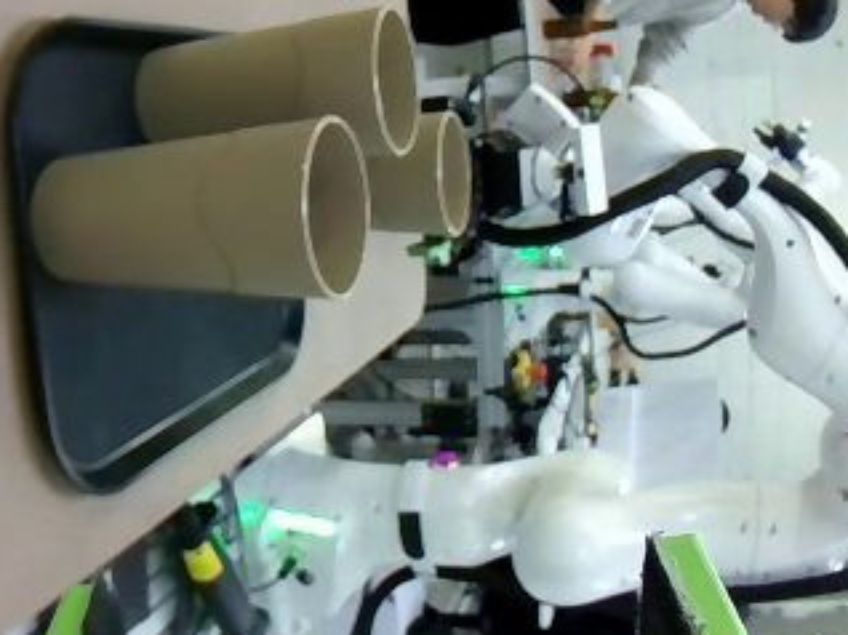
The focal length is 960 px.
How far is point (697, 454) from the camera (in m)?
2.610
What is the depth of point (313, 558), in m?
1.035
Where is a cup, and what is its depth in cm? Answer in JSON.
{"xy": [348, 68], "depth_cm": 51.7}
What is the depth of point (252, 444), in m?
0.725
